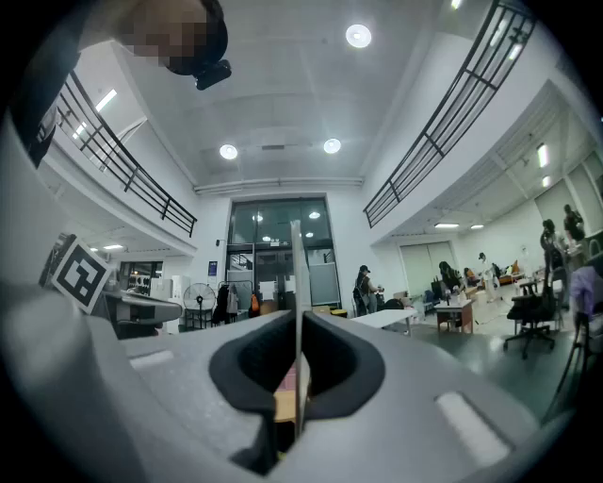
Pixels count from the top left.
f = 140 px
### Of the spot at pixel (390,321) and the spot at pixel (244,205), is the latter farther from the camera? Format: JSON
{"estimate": true}

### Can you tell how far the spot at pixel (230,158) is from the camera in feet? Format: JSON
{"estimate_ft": 11.7}

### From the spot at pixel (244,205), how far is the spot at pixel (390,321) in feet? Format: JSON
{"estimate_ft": 17.3}

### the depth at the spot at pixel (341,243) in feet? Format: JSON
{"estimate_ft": 14.4}

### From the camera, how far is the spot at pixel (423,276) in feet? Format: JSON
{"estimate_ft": 13.4}

